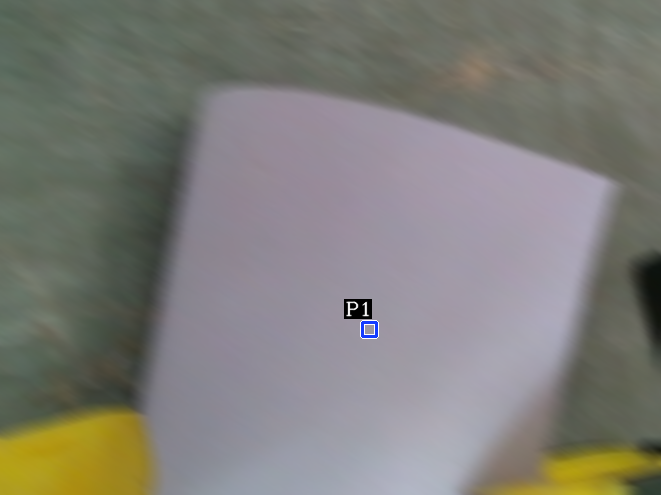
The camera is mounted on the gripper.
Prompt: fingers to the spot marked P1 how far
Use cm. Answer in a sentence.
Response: The separation between the fingertips and the spot marked P1 measures 4.6 cm.

